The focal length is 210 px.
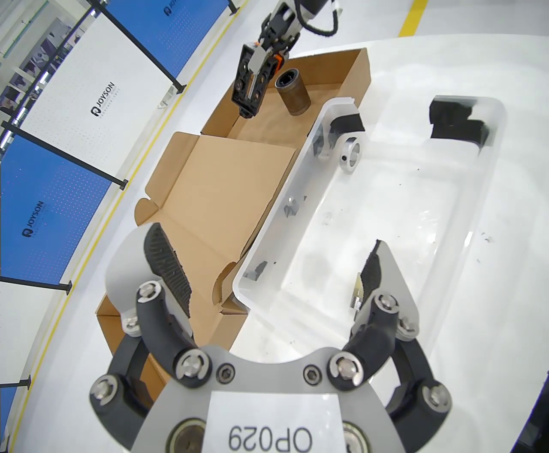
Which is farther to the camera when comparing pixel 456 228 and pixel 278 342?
pixel 278 342

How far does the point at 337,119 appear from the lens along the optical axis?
297 mm

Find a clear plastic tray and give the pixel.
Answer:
(472, 184)

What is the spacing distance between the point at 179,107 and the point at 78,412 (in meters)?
3.210

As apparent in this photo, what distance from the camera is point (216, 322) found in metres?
0.285

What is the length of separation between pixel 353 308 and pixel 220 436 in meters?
0.255

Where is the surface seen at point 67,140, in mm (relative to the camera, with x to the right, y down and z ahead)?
(-2008, -927, 1939)

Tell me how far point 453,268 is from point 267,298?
24.1 cm

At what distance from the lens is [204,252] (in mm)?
356

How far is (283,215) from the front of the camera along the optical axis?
11.11 inches

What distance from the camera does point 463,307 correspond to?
21.2 cm

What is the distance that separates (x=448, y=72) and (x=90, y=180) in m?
2.982

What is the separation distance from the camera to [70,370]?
5.726 ft

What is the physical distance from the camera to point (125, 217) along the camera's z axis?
2151mm

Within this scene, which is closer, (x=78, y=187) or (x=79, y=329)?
(x=79, y=329)

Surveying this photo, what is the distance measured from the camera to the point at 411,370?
0.069m

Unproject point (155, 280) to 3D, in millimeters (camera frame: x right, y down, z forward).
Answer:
(-47, 21, 85)

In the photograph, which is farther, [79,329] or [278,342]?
[79,329]

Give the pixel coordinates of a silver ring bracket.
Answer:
(349, 152)
